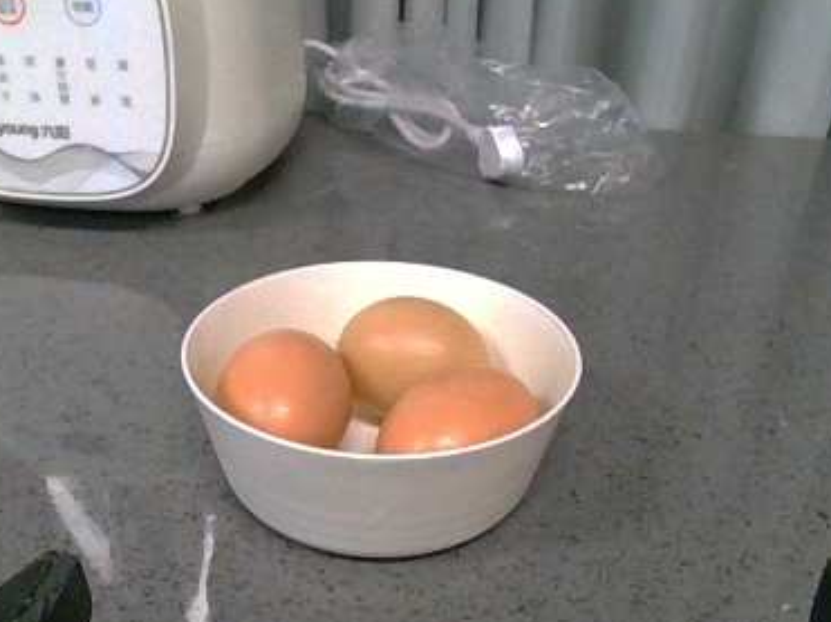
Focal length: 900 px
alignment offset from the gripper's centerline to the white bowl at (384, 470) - Left 0.1 inches and down 2.4 inches.
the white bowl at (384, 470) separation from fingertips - 4.7 inches.
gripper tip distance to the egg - 6.5 inches.
